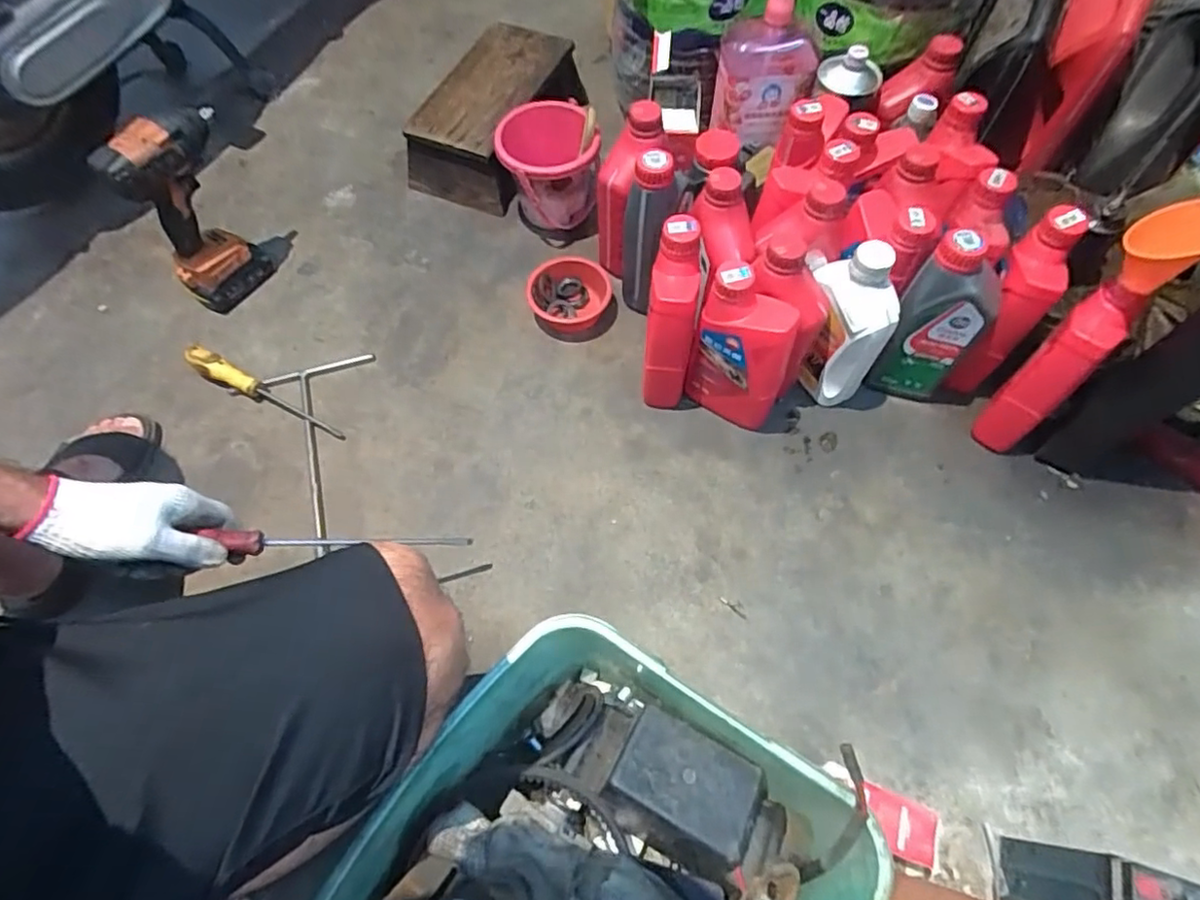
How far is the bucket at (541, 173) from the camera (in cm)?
91.0
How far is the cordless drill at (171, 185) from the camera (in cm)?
81.8
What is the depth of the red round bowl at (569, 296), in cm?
86.6
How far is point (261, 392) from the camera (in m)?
0.793
